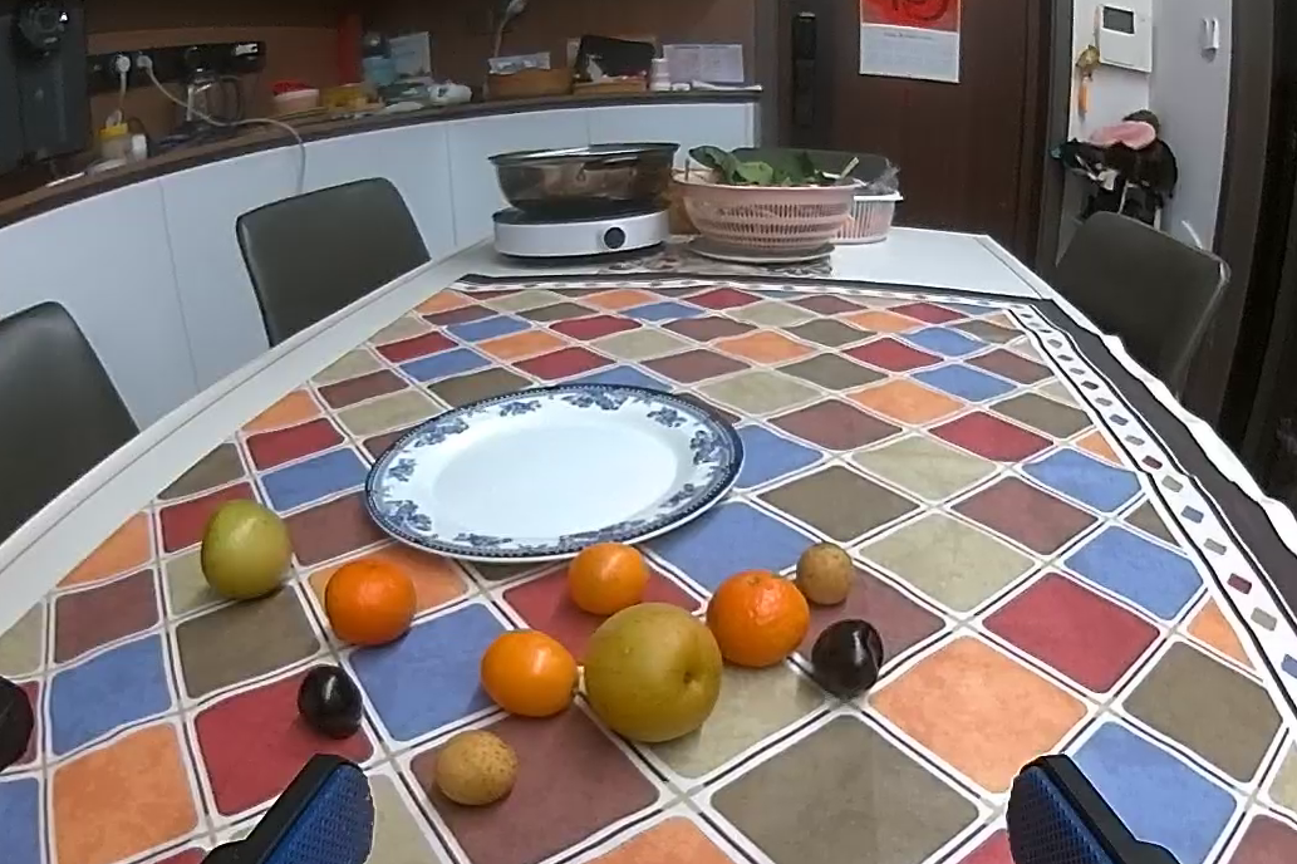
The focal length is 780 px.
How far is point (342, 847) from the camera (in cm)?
9.8
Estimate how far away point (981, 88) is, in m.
2.087
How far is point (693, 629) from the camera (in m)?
0.257
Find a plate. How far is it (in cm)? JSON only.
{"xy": [550, 472], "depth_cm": 44.3}
